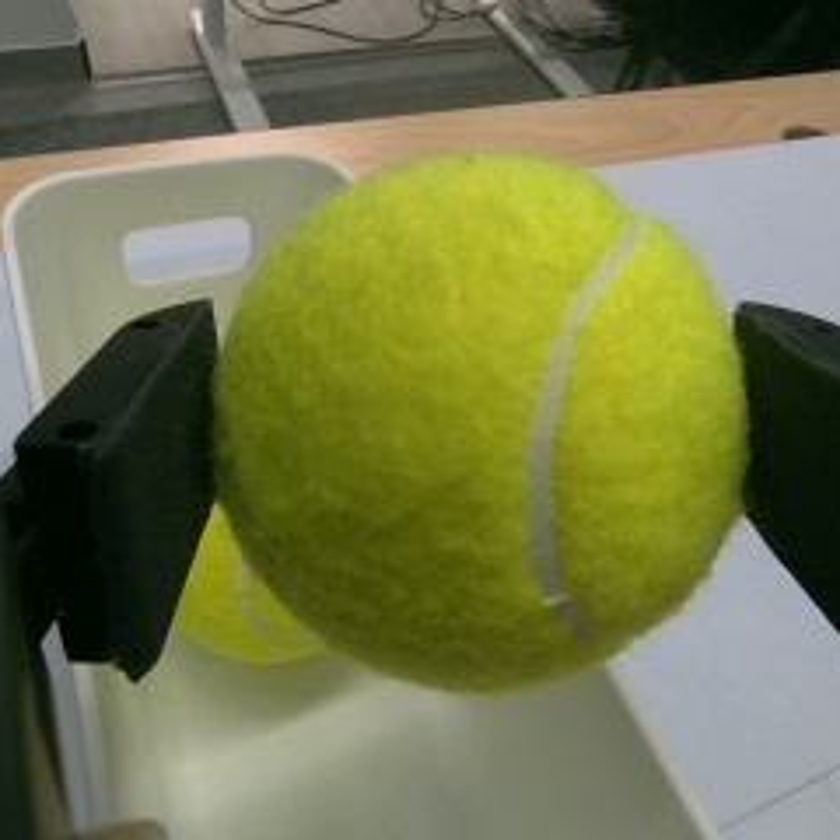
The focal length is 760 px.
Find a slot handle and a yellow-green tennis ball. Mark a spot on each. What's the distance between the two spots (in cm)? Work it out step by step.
Slot handle: pixel (187, 250), depth ≈ 33.8 cm
Yellow-green tennis ball: pixel (477, 411), depth ≈ 8.0 cm
Difference in the image plane ≈ 13.4 cm
Depth difference = 33.8 - 8.0 = 25.8 cm
Distance = √(difference in the image plane² + depth difference²) = √(13.4² + 25.8²) = 29.1 cm
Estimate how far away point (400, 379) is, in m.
0.081
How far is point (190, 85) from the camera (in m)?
1.686
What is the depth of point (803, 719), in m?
0.243
